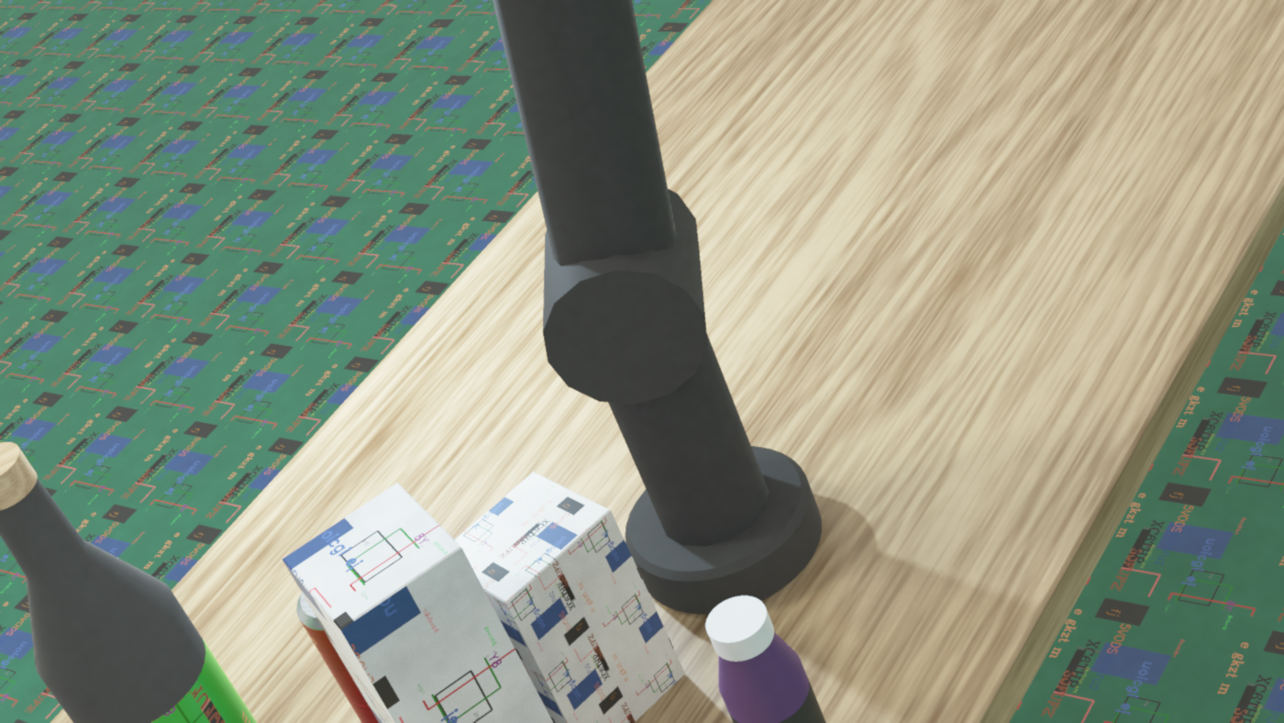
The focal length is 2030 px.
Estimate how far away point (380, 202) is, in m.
3.01
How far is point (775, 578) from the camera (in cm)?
114.6
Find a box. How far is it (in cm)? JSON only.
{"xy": [572, 604], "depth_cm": 105.7}
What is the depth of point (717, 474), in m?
1.13
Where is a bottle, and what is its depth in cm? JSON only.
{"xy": [758, 667], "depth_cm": 95.8}
